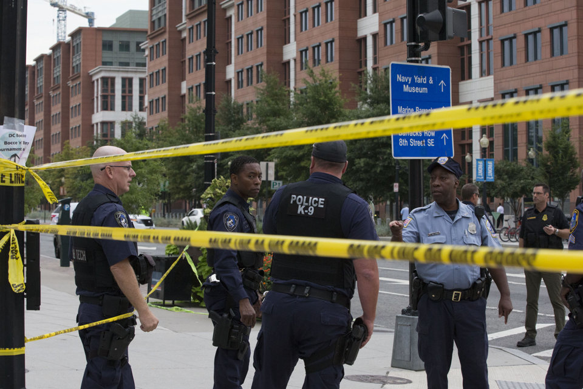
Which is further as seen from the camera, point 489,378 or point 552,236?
point 552,236

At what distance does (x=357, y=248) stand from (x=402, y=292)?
25.6 m

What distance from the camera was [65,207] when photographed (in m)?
45.4

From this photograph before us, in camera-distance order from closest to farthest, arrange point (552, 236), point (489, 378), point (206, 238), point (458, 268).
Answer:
point (206, 238), point (458, 268), point (489, 378), point (552, 236)

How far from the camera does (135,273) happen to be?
9266 millimetres

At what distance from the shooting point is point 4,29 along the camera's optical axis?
9352 mm

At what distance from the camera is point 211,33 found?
2775 cm

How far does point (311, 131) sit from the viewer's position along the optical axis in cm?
613

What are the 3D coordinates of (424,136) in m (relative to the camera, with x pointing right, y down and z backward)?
(1.40, -0.61, -15.01)

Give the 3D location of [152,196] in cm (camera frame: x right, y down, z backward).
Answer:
(-501, 5, -5131)

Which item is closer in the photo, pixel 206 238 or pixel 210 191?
pixel 206 238

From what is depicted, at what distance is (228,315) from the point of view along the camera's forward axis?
34.9 feet

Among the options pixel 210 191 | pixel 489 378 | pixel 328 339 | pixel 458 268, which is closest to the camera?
pixel 328 339

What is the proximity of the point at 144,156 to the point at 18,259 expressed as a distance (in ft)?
4.95

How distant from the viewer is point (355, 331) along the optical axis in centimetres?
829

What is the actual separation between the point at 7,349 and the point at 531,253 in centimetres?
558

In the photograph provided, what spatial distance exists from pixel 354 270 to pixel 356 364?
736 cm

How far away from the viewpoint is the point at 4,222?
9.22 metres

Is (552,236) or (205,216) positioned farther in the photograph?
(205,216)

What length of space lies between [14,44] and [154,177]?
43003 mm

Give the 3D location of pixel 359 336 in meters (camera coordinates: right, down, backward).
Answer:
(0.39, 0.82, -8.26)

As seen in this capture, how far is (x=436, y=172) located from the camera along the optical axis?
10.7 meters

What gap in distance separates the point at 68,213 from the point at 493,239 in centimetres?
3563
